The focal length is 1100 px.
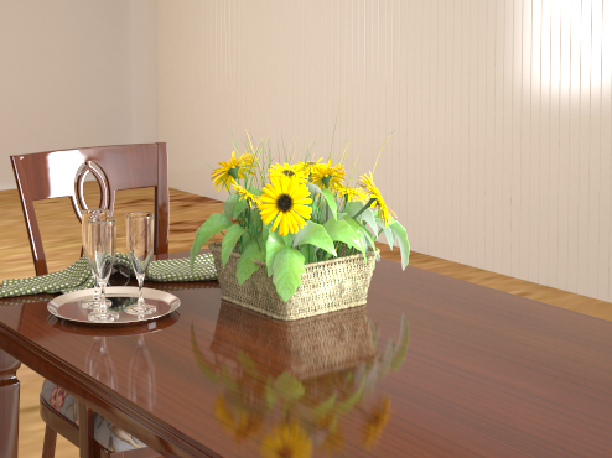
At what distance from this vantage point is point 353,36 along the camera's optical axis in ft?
18.6

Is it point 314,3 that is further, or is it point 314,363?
point 314,3

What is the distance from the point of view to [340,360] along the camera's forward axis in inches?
58.0

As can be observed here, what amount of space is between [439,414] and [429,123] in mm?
4123

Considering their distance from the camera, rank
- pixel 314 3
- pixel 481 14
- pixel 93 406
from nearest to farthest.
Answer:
pixel 93 406 → pixel 481 14 → pixel 314 3

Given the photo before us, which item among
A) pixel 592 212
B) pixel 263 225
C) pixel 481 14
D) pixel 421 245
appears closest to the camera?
pixel 263 225

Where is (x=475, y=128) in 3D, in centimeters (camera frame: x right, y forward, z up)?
(77, 511, 47)

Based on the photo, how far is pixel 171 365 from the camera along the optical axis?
4.72ft

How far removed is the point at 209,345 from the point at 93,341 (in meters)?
0.16

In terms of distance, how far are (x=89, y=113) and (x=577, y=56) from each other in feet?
12.8

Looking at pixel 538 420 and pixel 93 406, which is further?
pixel 93 406

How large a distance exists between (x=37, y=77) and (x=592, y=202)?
4020 mm

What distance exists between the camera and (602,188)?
4616 mm

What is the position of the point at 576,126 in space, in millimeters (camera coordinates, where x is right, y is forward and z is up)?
(1121, 4668, 431)

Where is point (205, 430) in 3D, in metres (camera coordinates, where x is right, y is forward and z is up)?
(-0.11, 1.23, -0.22)

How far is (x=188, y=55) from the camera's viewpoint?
6.93 meters

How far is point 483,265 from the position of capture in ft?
17.0

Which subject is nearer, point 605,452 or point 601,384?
point 605,452

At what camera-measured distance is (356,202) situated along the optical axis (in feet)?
5.64

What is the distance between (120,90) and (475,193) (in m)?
3.32

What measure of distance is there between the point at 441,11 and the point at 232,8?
1734mm

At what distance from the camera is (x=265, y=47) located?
6.28m

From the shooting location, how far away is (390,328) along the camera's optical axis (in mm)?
1617
